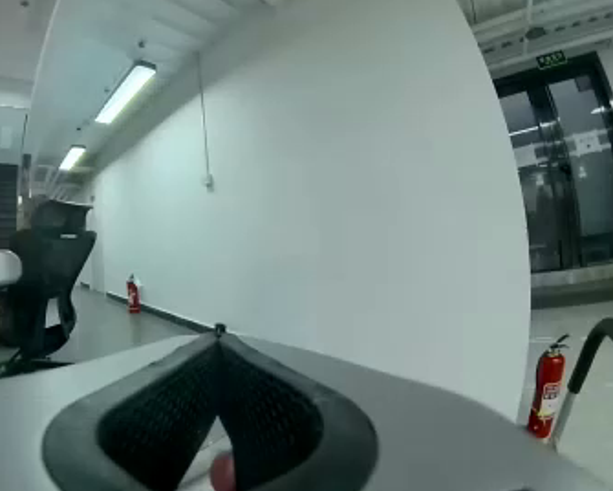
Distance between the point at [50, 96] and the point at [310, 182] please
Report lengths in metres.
2.90 metres
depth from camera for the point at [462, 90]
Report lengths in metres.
1.12 metres
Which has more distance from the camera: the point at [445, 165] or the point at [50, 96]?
The point at [50, 96]
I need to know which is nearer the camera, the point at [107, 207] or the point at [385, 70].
The point at [385, 70]
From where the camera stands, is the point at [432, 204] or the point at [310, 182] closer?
The point at [432, 204]
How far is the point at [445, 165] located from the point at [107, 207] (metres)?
4.22 metres
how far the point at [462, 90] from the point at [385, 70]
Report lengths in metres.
0.39 metres
